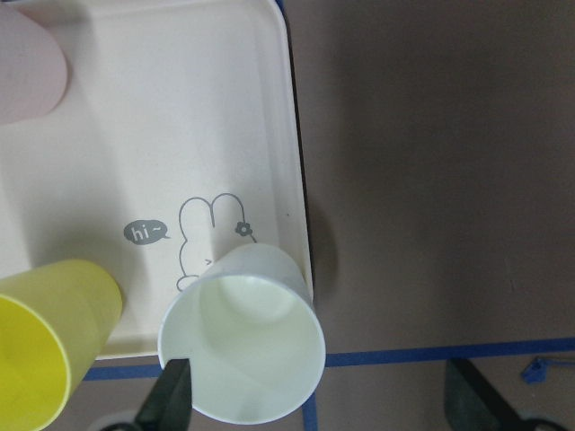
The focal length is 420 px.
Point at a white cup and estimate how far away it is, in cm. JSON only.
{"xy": [244, 323], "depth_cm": 27.7}
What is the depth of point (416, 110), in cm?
24.9
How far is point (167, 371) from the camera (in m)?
0.134
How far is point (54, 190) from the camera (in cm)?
26.3
